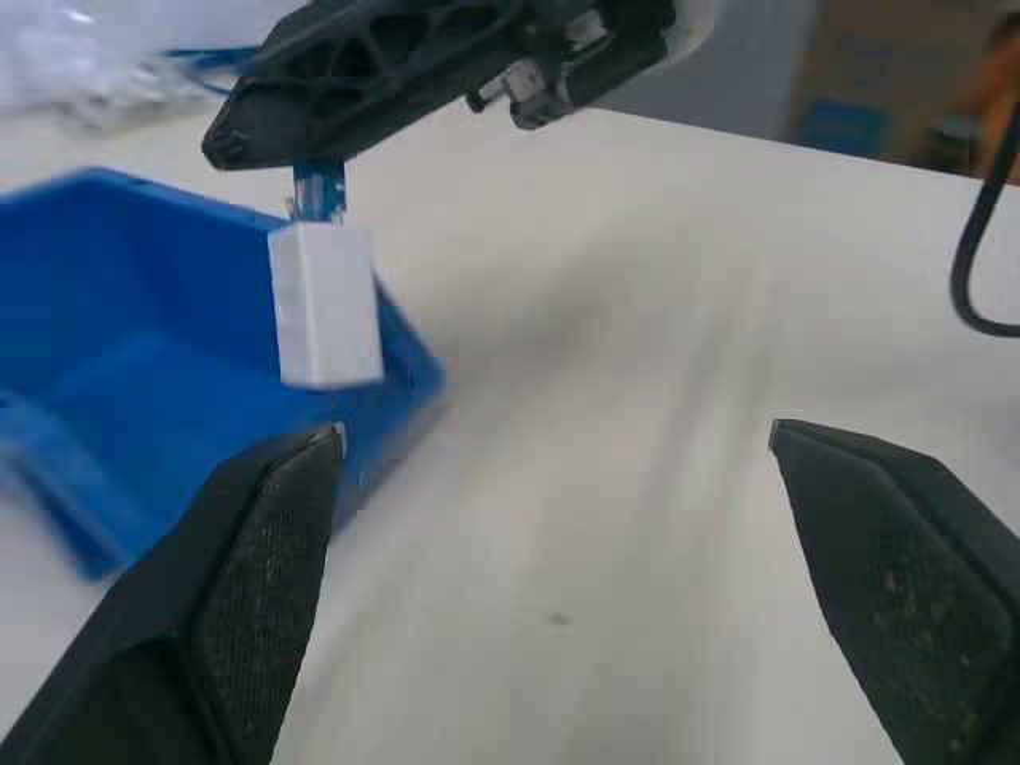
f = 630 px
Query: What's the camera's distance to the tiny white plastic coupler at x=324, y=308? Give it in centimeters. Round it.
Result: 14
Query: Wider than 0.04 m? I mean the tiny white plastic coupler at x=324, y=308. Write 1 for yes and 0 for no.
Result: 0
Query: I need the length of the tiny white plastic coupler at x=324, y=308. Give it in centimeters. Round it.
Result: 4
